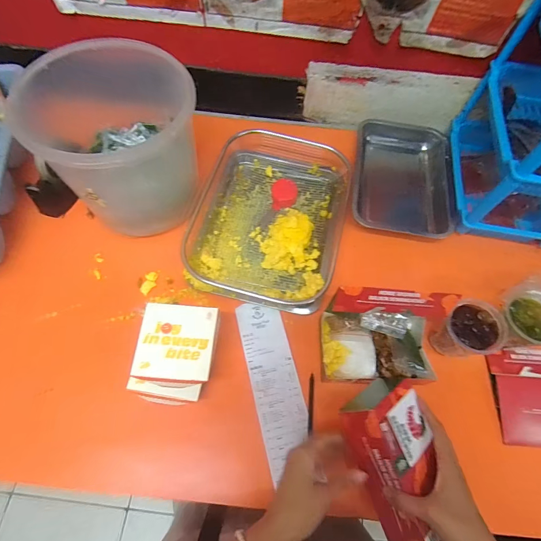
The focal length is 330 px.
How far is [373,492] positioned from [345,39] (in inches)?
31.05

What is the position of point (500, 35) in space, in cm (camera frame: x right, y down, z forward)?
(44.7, -45.6, 63.2)

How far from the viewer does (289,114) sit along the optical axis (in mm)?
834

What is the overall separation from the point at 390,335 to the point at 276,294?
0.204 metres

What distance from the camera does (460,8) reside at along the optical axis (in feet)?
1.980

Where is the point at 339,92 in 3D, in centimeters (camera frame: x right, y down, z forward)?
(16.3, -42.5, 77.9)

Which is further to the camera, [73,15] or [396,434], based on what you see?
[73,15]

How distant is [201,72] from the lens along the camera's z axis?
2.499ft

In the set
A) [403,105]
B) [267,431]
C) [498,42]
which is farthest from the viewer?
[403,105]

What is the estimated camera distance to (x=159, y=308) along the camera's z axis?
0.496m

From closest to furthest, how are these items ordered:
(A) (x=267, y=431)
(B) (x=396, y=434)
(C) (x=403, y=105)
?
1. (B) (x=396, y=434)
2. (A) (x=267, y=431)
3. (C) (x=403, y=105)

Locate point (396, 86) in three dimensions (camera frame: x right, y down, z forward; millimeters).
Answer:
(291, -427, 755)

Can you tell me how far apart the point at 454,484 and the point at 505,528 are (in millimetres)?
388

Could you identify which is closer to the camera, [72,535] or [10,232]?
[10,232]

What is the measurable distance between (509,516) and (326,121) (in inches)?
36.57

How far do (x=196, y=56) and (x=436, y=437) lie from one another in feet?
2.834

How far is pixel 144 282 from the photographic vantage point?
62.0 cm

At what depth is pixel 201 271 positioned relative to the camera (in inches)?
23.97

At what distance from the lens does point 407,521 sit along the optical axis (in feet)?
1.256

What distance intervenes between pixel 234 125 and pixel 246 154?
113 millimetres

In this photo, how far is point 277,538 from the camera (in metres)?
0.339

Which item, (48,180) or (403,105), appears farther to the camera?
(403,105)

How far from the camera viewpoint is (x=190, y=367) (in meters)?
0.462
